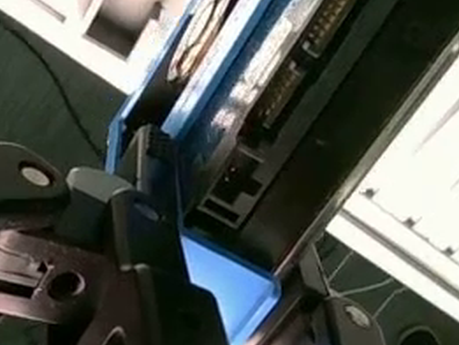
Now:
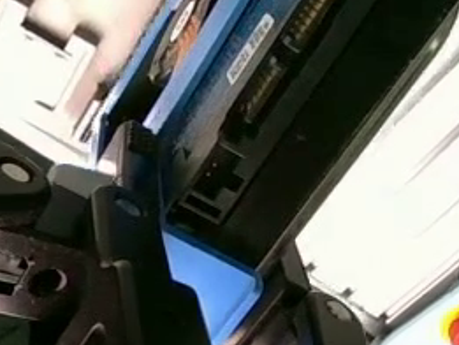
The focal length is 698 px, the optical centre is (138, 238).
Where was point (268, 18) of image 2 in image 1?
moved
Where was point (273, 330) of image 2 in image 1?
moved
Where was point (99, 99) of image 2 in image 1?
hidden
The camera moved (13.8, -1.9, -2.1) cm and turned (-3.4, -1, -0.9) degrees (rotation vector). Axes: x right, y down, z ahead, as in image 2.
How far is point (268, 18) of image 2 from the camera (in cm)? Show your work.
In image 1: it moved, so can't triangulate
Estimated depth: about 13.2 cm
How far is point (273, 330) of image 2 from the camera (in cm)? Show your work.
In image 1: it moved, so can't triangulate
Estimated depth: about 13.0 cm
